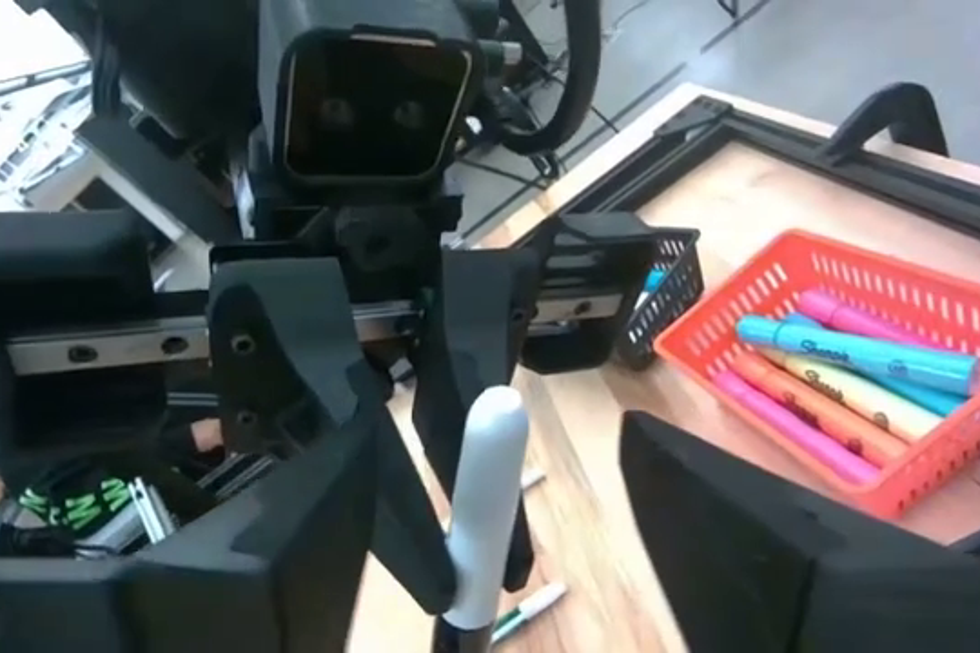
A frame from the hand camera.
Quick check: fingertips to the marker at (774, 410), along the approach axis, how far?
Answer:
187 mm
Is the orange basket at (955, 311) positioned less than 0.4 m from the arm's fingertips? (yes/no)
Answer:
yes
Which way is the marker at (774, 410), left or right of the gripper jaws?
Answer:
right
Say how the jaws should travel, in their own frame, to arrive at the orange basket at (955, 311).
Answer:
right 232 mm, down 33 mm and forward 166 mm
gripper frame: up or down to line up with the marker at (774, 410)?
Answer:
down
